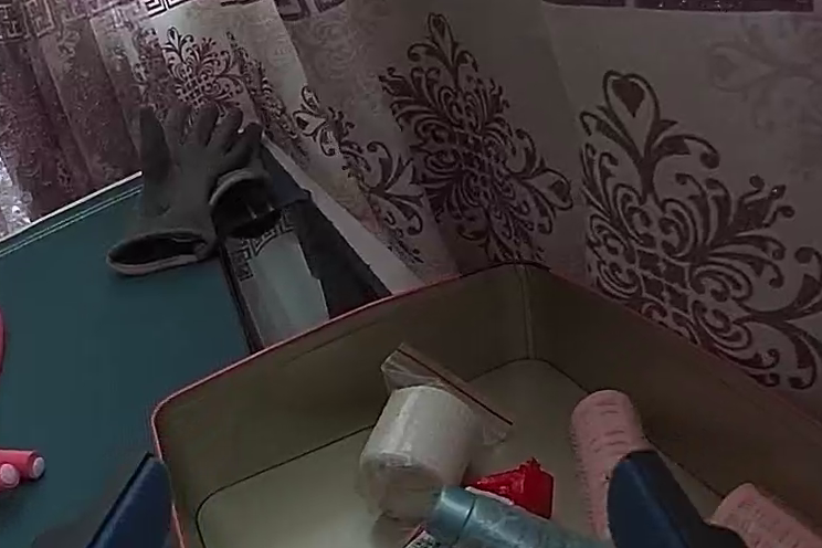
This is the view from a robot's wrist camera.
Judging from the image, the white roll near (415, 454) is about 52 millimeters long.
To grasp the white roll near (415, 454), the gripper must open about 36 millimeters.
